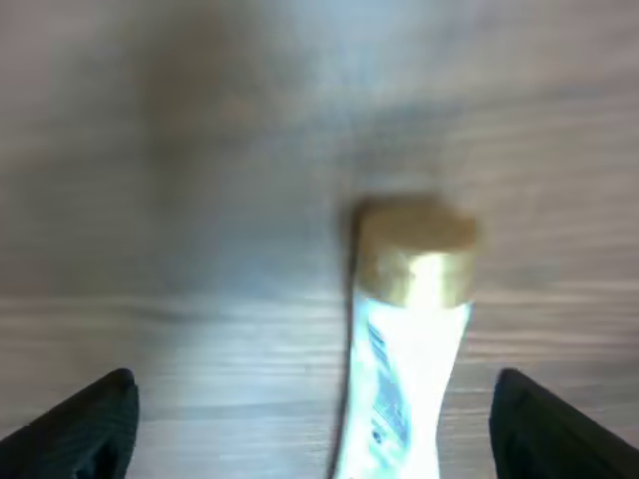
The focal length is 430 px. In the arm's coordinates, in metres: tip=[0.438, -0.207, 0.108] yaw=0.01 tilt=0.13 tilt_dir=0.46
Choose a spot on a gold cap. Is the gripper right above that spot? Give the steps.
Gold cap: pixel (416, 234)
Where the gripper would land: (276, 220)
Gap right in the picture ≈ 0.052 m
Gap up in the picture ≈ 0.005 m (measured parallel to the ground, though from here the point appears below the landing spot)
Picture right, in the arm's axes = (cos(yaw), sin(yaw)) = (cos(0.01), sin(0.01)) = (1.000, 0.010)
Picture up, in the arm's axes = (-sin(yaw), cos(yaw)) = (-0.010, 1.000)
Move = gap right × picture right + gap up × picture up = 0.052 × (1.000, 0.010) + 0.005 × (-0.010, 1.000) = (0.052, 0.006) m
Goal = tip + move = (0.438, -0.207) + (0.052, 0.006) = (0.490, -0.201) m
Length of the move = √(0.052² + 0.006²) = 0.052 m
Lined up (within 0.02 m)? 0.052 ≥ 0.02, so no
